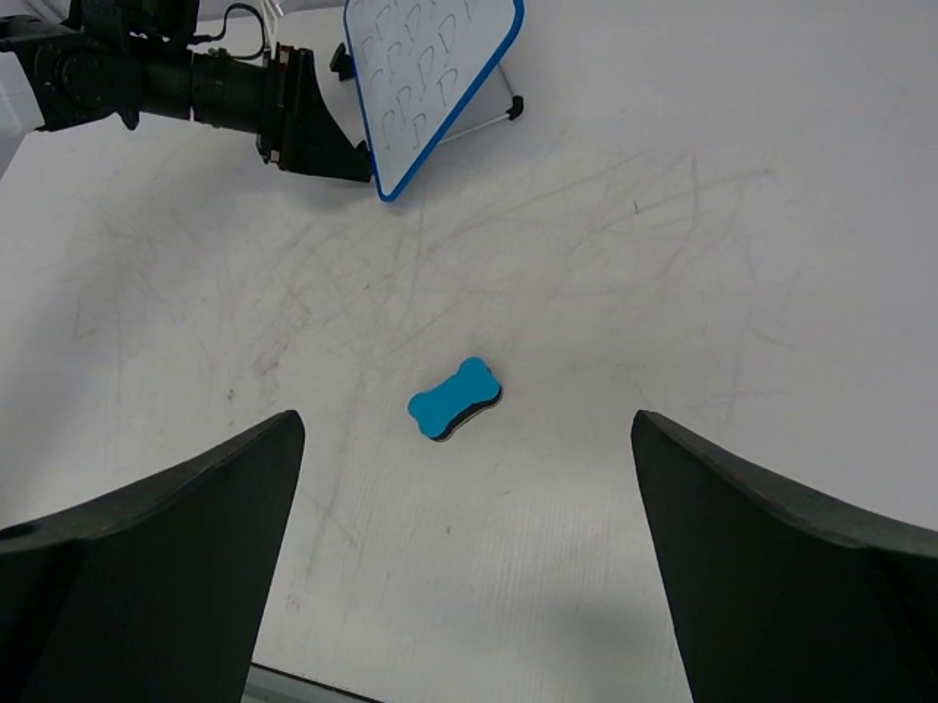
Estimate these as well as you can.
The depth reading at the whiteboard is 487 mm.
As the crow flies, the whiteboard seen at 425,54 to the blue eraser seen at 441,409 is 303 mm.
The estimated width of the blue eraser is 34 mm.
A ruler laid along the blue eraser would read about 70 mm.
